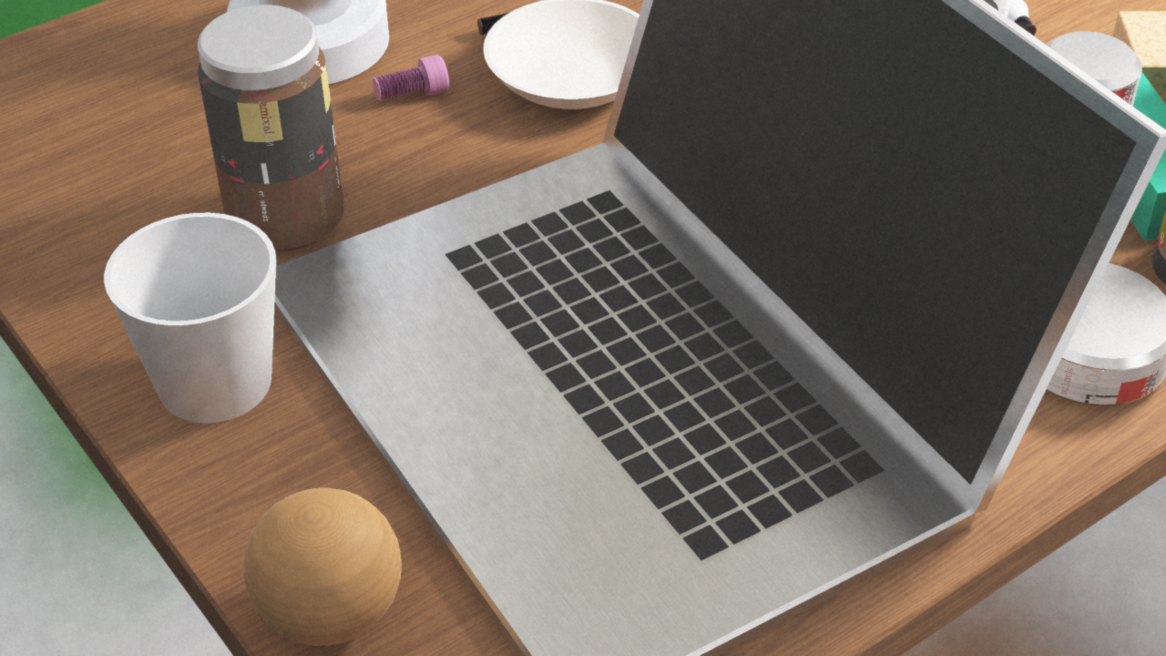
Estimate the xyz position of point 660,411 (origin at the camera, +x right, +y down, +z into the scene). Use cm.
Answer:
(4.1, 4.4, 92.0)

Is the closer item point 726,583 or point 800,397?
point 726,583

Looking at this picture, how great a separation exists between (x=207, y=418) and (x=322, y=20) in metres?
0.327

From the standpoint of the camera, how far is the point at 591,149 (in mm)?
1083

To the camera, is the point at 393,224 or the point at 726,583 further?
the point at 393,224

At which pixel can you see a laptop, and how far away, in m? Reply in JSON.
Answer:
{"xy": [735, 318], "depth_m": 0.972}

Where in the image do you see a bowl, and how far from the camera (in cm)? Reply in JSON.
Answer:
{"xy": [562, 51], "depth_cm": 117.3}

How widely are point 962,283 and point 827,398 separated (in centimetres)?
10.7

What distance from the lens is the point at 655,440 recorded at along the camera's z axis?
2.966 feet

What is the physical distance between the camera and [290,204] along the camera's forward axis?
3.296 feet

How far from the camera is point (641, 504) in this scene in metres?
0.874

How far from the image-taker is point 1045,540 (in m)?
0.886

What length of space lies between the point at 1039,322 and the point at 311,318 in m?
0.394

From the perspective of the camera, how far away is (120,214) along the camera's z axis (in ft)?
3.476

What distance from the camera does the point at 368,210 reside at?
3.479 ft

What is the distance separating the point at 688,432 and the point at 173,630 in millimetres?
949

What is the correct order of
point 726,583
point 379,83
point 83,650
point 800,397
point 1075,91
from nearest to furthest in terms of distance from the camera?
point 1075,91, point 726,583, point 800,397, point 379,83, point 83,650

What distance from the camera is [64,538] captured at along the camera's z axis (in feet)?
5.884

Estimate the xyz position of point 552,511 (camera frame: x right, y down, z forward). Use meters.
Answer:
(-0.015, 0.091, 0.871)
